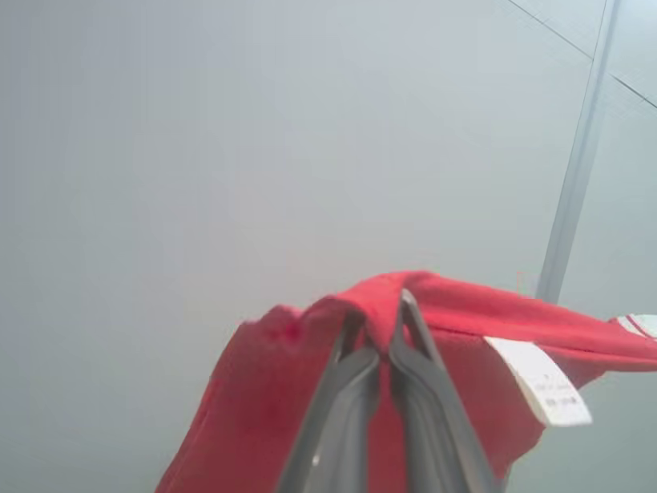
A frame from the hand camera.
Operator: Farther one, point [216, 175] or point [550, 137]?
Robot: Point [550, 137] lies farther out.
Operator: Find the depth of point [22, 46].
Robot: It's 448 millimetres away.
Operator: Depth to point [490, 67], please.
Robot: I'd say 651 millimetres.
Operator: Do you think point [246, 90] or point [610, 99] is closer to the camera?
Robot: Point [246, 90] is nearer the lens.
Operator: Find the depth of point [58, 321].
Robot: Estimated at 483 millimetres.
